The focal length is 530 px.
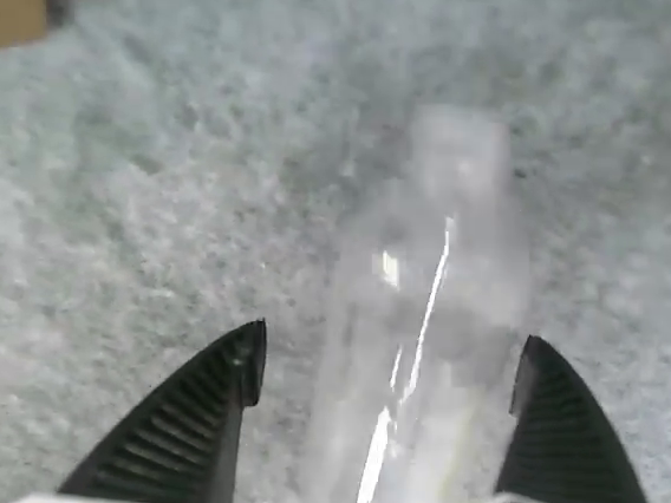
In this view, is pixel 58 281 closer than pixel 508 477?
No

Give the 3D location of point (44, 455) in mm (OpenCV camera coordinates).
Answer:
(-100, 70, 182)

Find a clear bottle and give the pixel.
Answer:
[417, 325]

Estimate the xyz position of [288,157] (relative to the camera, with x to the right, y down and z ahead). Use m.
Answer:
(-0.011, -0.022, 0.127)

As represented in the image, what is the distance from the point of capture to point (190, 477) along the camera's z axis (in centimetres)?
8.6

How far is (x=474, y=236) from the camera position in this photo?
13.3cm

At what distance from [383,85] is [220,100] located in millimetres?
37

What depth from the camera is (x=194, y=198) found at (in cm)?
13.4

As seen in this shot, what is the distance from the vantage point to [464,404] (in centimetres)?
15.8

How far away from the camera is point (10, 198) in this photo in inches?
5.46

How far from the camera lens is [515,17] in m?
0.110

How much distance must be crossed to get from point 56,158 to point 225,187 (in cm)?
4.2

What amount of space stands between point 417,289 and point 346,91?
0.179 feet

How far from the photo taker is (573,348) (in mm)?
146

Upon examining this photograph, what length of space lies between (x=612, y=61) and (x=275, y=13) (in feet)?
0.233

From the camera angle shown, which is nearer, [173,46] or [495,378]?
[173,46]

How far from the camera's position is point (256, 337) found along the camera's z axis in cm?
12.0

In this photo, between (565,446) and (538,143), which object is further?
(538,143)
